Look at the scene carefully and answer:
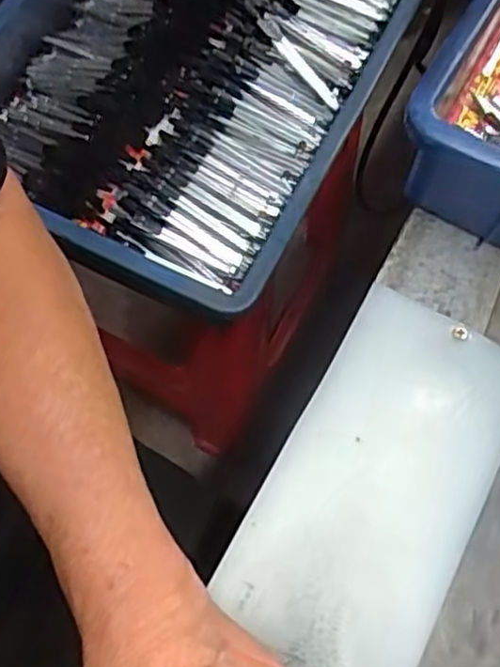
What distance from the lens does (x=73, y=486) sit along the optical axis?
0.292 meters

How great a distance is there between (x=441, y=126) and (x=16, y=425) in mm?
232

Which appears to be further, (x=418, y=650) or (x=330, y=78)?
(x=330, y=78)

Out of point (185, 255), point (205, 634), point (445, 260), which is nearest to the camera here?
point (205, 634)

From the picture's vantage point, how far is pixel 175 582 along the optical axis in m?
0.289

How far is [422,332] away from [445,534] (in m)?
0.099

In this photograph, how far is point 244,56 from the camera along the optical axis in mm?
575

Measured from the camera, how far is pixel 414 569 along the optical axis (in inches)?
13.01

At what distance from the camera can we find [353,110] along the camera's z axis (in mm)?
601

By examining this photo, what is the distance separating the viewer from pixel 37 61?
0.582 meters

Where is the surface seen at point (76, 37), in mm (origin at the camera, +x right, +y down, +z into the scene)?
(-141, -240, 591)

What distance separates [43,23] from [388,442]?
464 mm

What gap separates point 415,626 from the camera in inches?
12.54

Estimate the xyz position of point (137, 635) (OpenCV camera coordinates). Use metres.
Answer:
(-0.042, 0.112, 0.270)

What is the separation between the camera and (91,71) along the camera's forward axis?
1.881 feet

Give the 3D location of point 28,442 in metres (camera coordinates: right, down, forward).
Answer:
(-0.092, 0.045, 0.299)

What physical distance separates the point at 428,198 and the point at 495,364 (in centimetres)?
9.4

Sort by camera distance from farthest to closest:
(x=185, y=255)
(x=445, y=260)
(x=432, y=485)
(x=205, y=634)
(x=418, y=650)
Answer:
(x=185, y=255) → (x=445, y=260) → (x=432, y=485) → (x=418, y=650) → (x=205, y=634)

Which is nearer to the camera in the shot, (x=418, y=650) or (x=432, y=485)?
(x=418, y=650)

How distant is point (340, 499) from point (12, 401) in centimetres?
15.4

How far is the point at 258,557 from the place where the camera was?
12.72 inches

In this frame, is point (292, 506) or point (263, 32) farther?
point (263, 32)

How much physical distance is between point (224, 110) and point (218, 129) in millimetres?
17
